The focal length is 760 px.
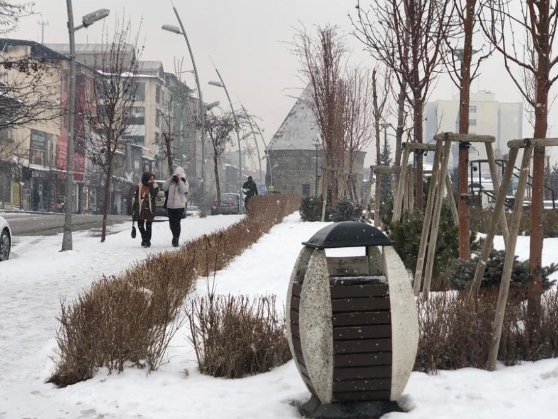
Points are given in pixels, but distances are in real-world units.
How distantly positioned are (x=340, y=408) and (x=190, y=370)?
1642mm

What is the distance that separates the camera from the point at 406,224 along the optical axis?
31.0ft

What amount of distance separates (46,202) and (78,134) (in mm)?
5728

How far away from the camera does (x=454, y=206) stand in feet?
27.6

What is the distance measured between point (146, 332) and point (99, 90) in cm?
1550

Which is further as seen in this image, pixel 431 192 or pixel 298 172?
pixel 298 172

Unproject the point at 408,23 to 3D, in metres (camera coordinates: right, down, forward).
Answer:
(1.89, -2.70, 11.01)

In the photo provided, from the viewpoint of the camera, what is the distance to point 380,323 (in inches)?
181

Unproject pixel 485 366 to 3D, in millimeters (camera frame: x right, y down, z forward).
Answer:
(1513, 1149, 5593)

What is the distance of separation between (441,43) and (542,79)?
3.90 metres

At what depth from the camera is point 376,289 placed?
4.60 m

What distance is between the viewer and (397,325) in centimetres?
463

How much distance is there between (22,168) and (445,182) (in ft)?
161

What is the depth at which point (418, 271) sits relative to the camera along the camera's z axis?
761cm

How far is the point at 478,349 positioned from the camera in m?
5.56

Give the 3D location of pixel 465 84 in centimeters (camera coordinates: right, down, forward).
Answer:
(212, -142, 863)

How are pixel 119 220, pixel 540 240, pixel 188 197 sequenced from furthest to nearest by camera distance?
pixel 188 197
pixel 119 220
pixel 540 240

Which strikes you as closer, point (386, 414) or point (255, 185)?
point (386, 414)

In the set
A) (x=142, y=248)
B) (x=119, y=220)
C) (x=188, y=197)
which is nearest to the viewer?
(x=142, y=248)

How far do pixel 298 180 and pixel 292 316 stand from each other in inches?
2885

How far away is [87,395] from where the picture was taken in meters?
5.26

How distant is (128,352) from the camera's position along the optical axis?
582 centimetres

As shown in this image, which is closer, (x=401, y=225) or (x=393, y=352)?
(x=393, y=352)
